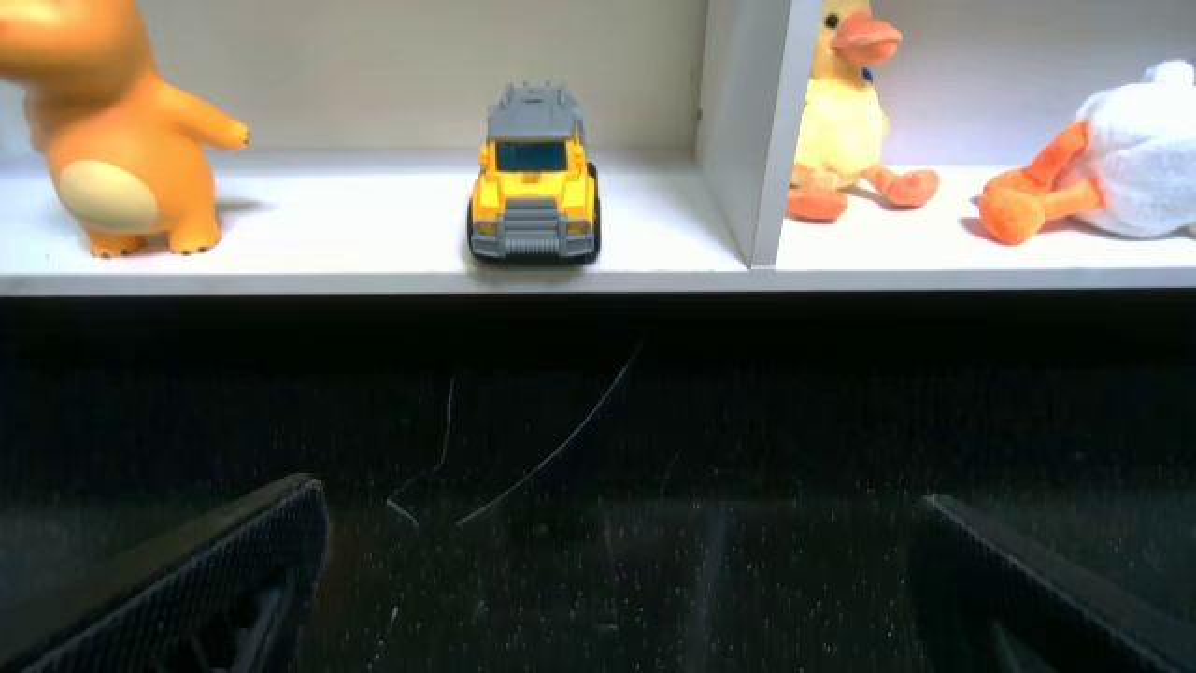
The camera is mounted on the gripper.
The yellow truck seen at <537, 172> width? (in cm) approx. 5.4 cm
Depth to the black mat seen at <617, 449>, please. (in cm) approx. 32.4 cm
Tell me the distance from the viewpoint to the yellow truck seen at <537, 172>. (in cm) approx. 28.2 cm
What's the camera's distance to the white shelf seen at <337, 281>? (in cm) approx. 29.6 cm
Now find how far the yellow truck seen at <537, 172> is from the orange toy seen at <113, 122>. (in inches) approx. 7.5 in
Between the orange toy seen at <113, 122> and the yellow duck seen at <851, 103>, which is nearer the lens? the orange toy
